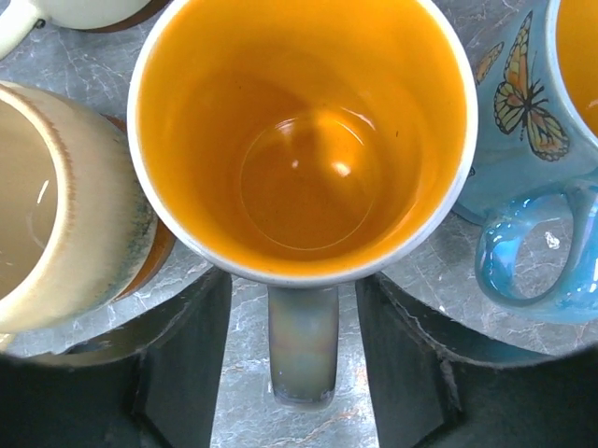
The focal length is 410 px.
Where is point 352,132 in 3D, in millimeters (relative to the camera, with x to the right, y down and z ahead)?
(23, -39, 173)

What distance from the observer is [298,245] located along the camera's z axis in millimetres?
176

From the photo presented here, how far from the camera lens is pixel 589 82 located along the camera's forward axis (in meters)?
0.19

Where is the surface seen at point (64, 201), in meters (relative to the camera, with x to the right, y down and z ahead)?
(-0.077, -0.008, 0.132)

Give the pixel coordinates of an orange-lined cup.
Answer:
[305, 140]

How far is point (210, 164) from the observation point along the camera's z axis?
0.479 feet

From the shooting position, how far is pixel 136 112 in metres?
0.10

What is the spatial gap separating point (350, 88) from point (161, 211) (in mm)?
86

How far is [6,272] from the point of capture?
180 millimetres

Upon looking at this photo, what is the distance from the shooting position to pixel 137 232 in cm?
16.7

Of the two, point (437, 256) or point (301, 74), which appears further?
point (437, 256)

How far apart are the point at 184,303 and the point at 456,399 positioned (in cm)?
6.9

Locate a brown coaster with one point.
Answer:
(150, 261)

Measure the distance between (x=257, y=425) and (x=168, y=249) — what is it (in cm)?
10.8

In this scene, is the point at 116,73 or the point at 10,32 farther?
the point at 116,73

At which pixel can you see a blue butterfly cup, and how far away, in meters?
(519, 140), 0.133 meters

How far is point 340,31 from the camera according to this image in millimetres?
122

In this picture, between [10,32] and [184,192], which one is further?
[10,32]

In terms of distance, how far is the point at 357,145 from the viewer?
0.572ft

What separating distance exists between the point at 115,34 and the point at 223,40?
15.7cm
